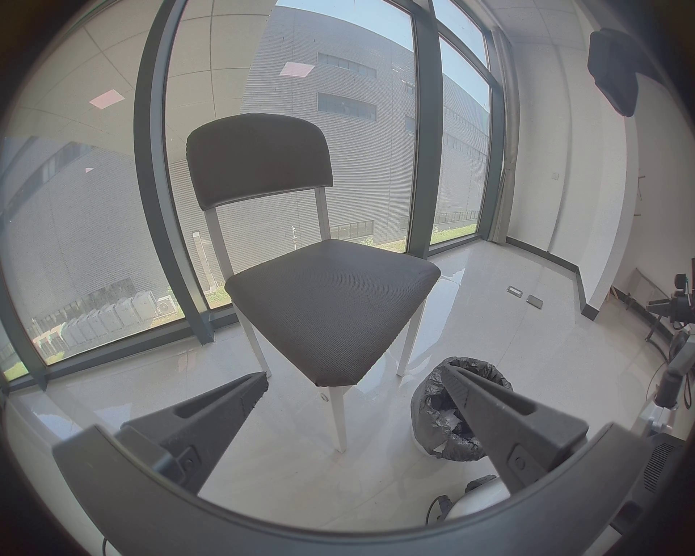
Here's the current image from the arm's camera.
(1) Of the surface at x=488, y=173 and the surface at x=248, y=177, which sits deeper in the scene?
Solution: surface at x=488, y=173
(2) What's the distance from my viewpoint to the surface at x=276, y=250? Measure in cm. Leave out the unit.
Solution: 93.0
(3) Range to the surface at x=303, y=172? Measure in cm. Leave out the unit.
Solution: 46.3
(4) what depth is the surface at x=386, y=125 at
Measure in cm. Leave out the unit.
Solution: 93.0
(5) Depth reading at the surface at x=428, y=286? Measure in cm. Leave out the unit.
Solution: 35.4
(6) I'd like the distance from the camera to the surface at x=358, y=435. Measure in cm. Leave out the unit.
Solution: 45.5
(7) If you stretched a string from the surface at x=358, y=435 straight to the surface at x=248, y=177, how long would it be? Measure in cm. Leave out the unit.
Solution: 74.1
